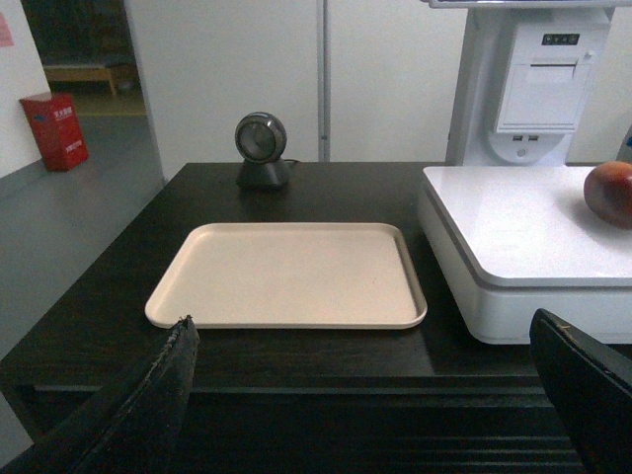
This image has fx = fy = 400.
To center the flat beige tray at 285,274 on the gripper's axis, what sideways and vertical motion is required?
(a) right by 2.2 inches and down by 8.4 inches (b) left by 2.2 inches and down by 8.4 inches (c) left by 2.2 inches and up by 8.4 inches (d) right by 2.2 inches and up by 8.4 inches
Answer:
b
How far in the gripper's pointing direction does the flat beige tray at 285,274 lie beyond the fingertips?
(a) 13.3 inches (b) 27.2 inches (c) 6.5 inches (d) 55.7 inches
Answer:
a
